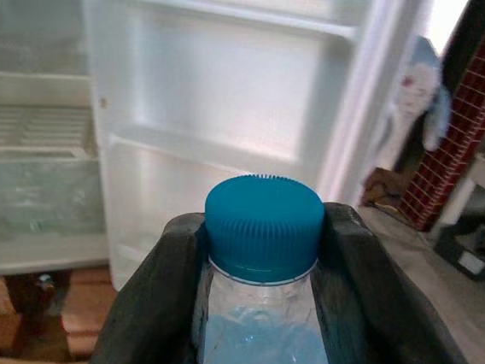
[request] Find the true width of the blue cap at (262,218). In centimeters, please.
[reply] My estimate is 2.7 cm.
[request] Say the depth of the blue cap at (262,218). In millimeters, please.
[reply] Depth: 79 mm.
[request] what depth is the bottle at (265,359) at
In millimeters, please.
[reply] I'd say 99 mm.
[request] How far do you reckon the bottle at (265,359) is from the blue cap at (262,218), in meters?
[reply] 0.046 m or so.
